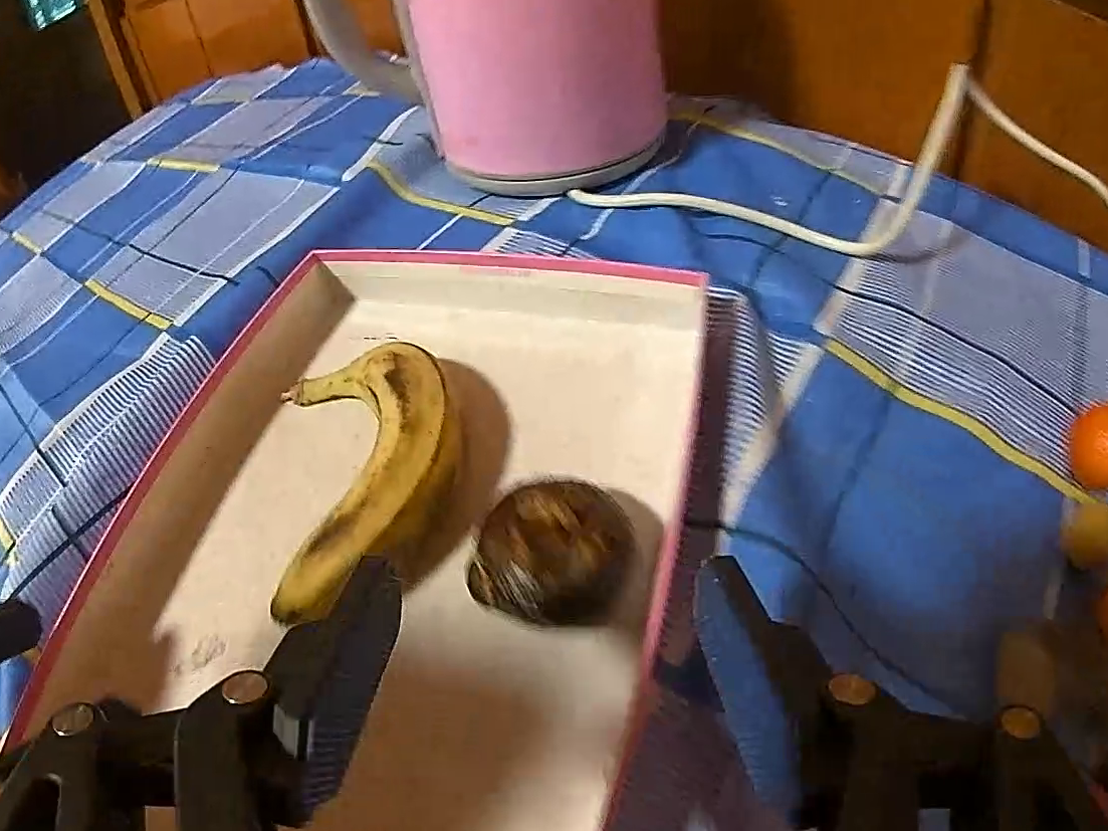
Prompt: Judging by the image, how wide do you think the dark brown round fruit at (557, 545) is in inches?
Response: 1.7

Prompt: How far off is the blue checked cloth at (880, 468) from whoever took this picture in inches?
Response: 8.0

